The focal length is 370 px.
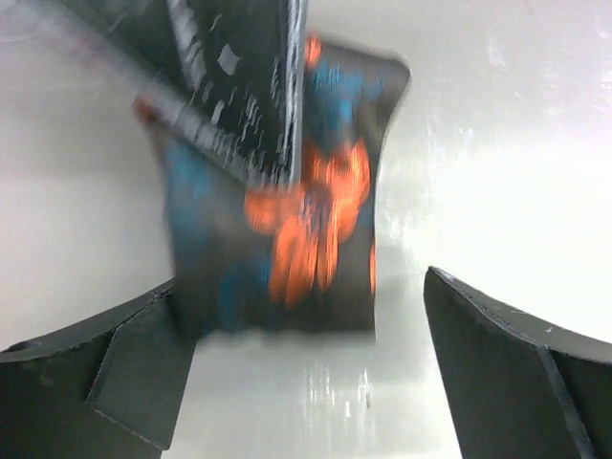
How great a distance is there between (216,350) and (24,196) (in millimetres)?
110

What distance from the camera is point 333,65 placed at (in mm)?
102

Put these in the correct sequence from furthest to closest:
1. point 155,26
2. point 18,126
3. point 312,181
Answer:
point 18,126
point 312,181
point 155,26

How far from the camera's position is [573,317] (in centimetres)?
17.9

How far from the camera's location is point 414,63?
165 mm

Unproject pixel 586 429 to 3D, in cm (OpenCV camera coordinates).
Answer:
(4.6, 3.3, 6.1)

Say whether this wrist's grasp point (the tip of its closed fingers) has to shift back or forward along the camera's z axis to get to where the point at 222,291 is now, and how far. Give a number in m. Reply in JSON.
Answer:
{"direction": "back", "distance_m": 0.041}

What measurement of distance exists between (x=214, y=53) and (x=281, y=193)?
1.53 inches

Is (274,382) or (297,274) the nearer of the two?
(297,274)

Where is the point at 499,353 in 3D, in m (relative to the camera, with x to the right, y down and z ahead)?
(0.045, 0.029, 0.088)

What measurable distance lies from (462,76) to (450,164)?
4.0 centimetres

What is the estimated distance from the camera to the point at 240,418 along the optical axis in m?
0.18

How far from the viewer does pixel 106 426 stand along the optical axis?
0.263 feet

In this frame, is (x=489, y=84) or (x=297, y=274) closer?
(x=297, y=274)

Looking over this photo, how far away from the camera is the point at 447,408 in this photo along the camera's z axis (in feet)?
0.59

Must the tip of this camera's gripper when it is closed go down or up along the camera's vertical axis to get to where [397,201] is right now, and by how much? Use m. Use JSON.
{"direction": "up", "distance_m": 0.032}

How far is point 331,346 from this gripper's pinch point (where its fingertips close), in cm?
4.5

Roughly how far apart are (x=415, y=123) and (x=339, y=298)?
0.10m

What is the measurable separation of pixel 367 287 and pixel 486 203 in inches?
3.62

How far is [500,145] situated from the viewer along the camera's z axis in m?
0.17

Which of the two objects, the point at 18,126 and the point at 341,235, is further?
the point at 18,126

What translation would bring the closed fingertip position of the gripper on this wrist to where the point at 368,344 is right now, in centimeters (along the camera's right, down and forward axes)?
(2.6, 3.5, 2.7)

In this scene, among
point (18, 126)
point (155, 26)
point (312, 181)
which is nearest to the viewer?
point (155, 26)

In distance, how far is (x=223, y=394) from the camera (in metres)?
0.18

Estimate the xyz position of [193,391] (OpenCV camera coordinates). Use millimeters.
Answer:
(-55, 76, 175)

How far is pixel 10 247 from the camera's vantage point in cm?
16.6

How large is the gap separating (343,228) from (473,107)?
0.10m
